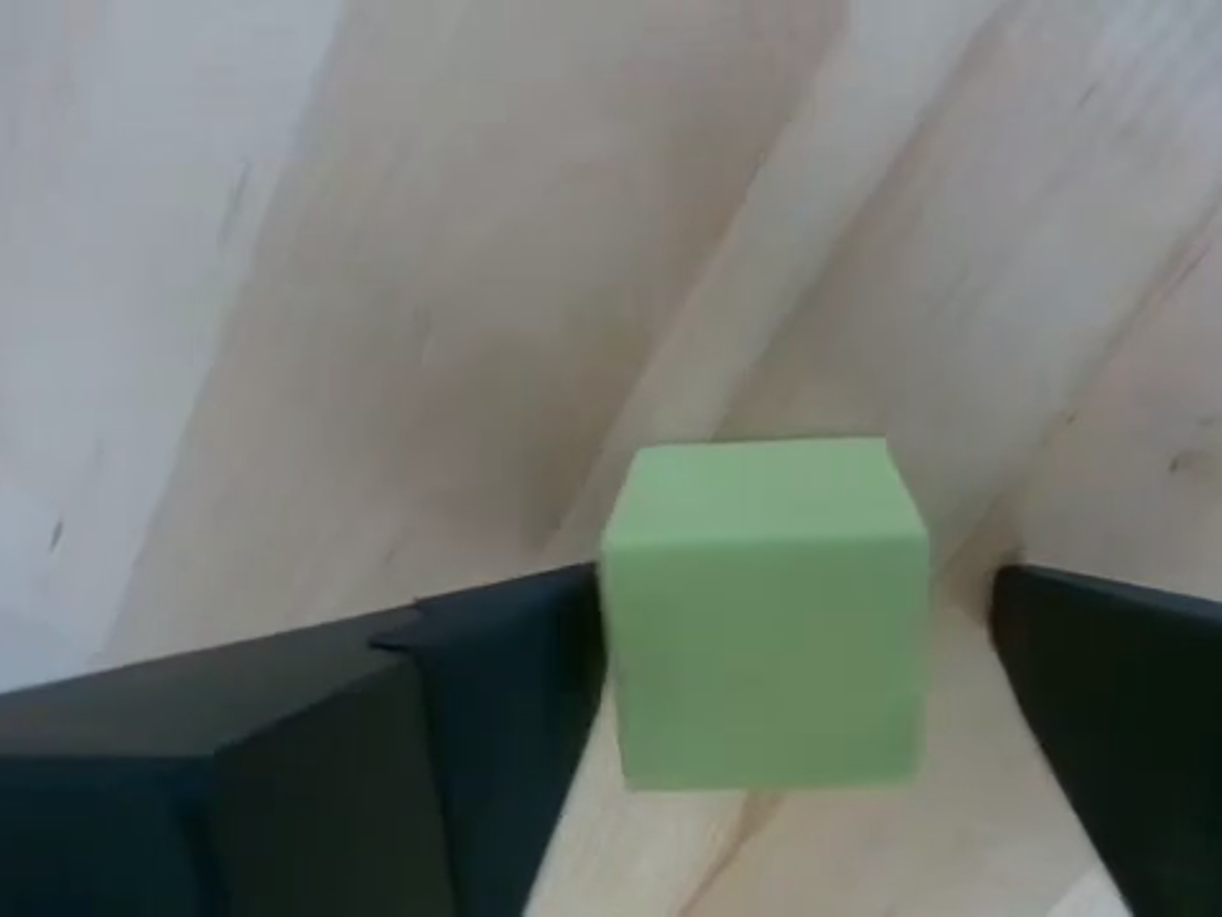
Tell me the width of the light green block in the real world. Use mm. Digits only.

31

